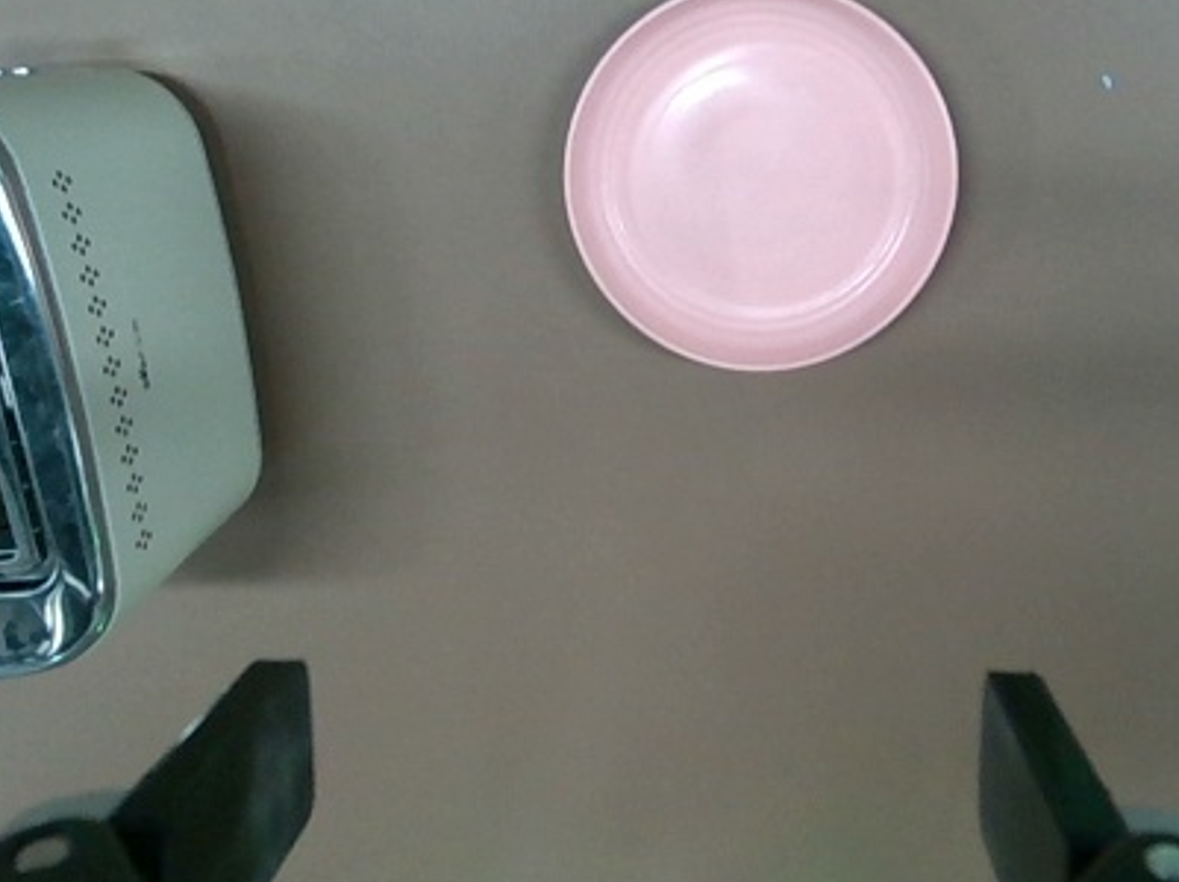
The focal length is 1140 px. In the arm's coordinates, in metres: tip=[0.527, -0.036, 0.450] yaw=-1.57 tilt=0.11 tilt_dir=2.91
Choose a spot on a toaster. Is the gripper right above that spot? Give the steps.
Toaster: pixel (1, 233)
Spot straight below the gripper: (722, 260)
Offset right in the picture ≈ -0.271 m
Offset up in the picture ≈ 0.041 m
Picture right, in the arm's axes = (cos(yaw), sin(yaw)) = (cos(-1.57), sin(-1.57)) = (0.001, -1.000)
Picture up, in the arm's axes = (-sin(yaw), cos(yaw)) = (1.000, 0.001)
Move = offset right × picture right + offset up × picture up = -0.271 × (0.001, -1.000) + 0.041 × (1.000, 0.001) = (0.041, 0.271) m
Goal = tip + move = (0.527, -0.036) + (0.041, 0.271) = (0.568, 0.235) m
Length of the move = √(0.041² + 0.271²) = 0.274 m
Lined up (within 0.02 m)? 0.274 ≥ 0.02, so no
